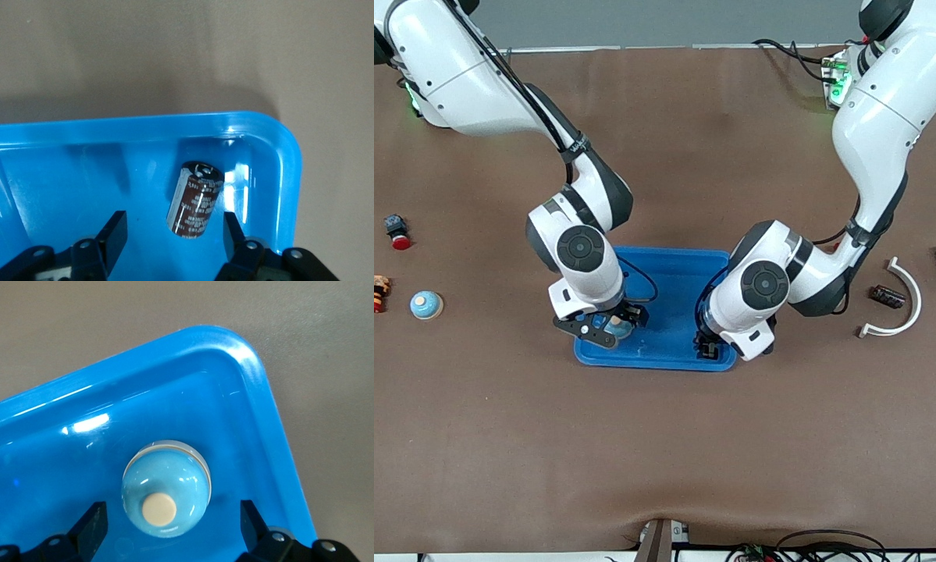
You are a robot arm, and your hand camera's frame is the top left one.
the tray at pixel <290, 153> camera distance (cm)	12.8
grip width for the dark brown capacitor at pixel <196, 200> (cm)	2.8
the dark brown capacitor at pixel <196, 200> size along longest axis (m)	0.053
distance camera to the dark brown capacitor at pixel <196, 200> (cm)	14.5
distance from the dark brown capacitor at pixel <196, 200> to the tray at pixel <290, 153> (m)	0.063
